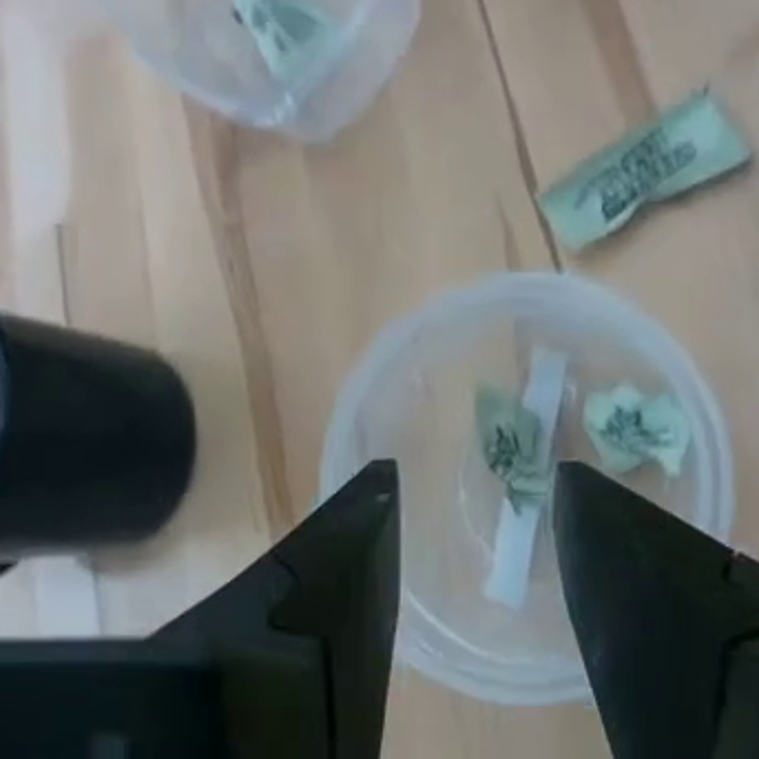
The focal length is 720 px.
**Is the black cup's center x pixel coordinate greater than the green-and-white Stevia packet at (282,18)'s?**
No.

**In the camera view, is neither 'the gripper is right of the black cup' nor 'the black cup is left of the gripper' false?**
Yes.

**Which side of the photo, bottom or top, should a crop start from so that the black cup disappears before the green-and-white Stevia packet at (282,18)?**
Bottom.

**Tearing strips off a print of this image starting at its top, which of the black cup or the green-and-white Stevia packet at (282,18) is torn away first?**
The green-and-white Stevia packet.

